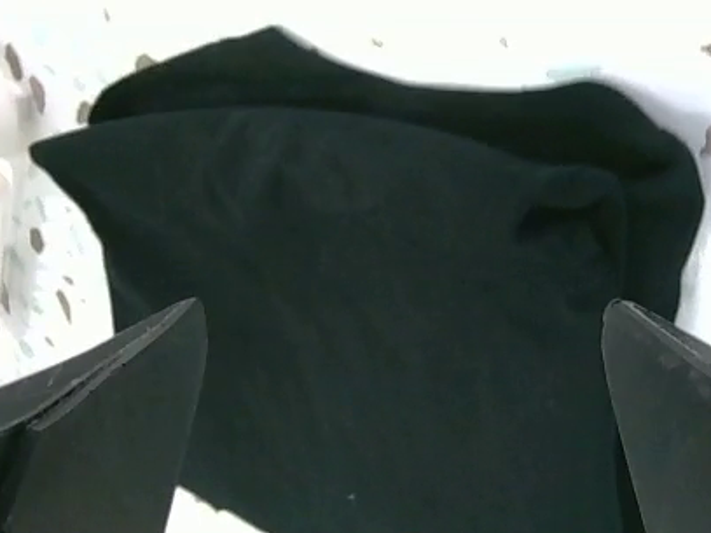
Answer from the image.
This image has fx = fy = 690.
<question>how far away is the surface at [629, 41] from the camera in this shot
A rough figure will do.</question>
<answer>0.20 m</answer>
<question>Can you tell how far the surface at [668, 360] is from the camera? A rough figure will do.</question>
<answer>0.11 m</answer>
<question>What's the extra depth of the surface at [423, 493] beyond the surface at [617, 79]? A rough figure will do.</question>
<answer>0.08 m</answer>
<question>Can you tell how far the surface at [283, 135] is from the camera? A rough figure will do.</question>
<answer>0.25 m</answer>
